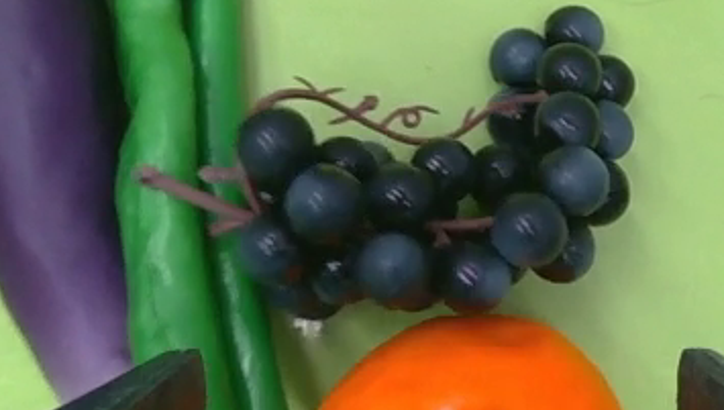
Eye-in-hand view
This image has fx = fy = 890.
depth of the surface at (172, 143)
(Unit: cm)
Approx. 22.9 cm.

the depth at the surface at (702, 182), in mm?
Approx. 267 mm.

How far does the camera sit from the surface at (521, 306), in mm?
Approx. 264 mm.

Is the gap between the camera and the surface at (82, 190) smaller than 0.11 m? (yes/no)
No.

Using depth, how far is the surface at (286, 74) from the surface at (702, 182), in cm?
Approx. 13.3 cm.

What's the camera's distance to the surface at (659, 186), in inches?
Approx. 10.5 in.

